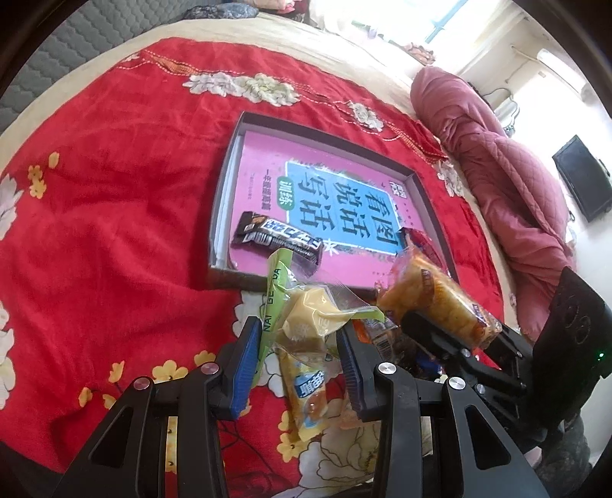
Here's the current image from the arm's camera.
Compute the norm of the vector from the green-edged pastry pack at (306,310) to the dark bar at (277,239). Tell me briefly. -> Just about 10.5 cm.
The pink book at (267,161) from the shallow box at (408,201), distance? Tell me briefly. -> Around 23.7 cm.
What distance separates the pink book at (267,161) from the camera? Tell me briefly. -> It's 26.4 cm away.
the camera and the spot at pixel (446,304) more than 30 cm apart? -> no
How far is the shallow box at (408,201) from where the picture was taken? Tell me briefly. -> It's 35.4 cm away.
